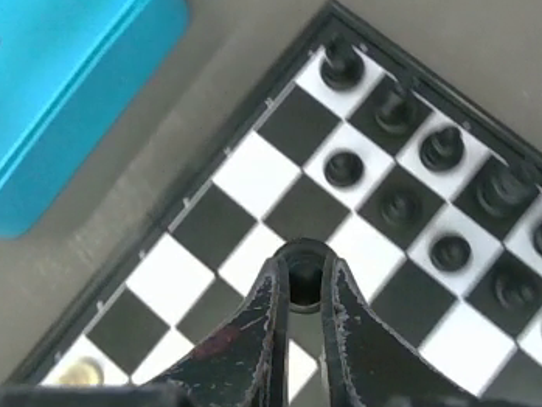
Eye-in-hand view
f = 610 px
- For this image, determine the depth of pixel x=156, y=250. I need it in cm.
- ~33.7 centimeters
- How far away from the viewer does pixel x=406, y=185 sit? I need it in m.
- ~0.317 meters
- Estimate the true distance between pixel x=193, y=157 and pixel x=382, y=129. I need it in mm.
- ~112 millimeters
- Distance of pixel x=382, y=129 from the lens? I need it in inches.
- ~12.7 inches
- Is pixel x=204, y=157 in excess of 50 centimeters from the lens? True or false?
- False
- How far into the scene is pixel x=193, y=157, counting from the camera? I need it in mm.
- ~361 millimeters
